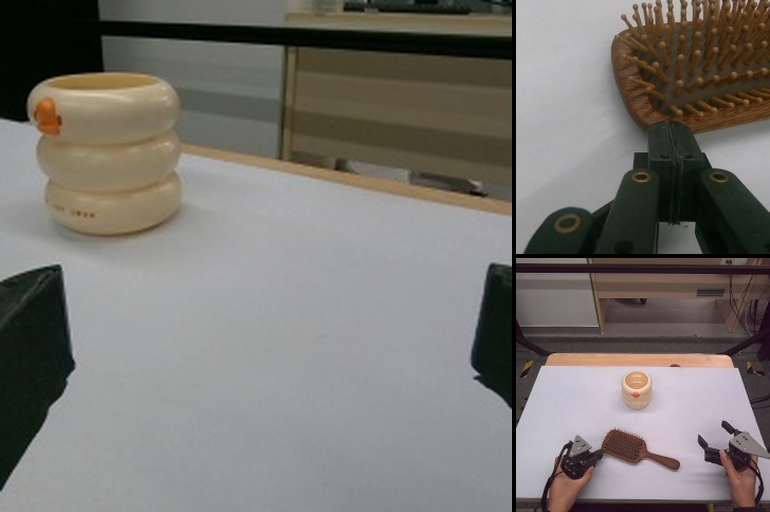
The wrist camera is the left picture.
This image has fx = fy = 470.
width of the cream ringed cup near (105, 150) in scene	9.7 cm
